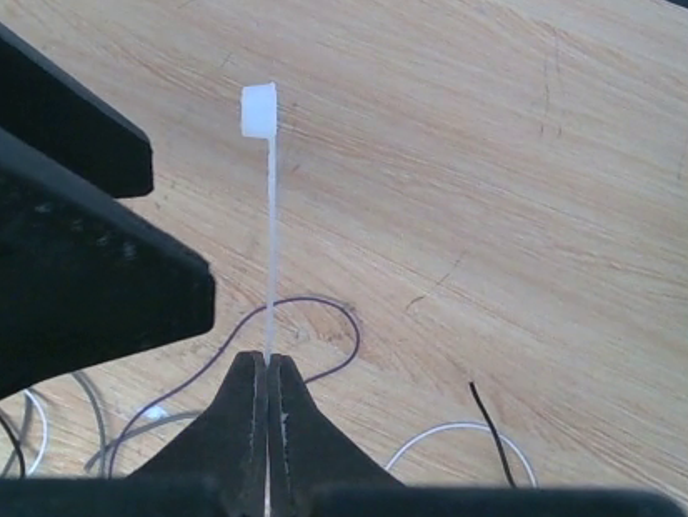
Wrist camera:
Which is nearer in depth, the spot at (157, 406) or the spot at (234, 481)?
The spot at (234, 481) is the nearer one.
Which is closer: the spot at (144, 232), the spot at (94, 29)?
The spot at (144, 232) is nearer the lens.
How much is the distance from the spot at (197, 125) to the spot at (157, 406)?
Close to 18.8 cm.
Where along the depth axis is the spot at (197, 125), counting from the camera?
43.6 cm.
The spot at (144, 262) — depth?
About 9.7 cm.
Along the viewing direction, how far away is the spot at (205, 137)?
43.3 cm or so.
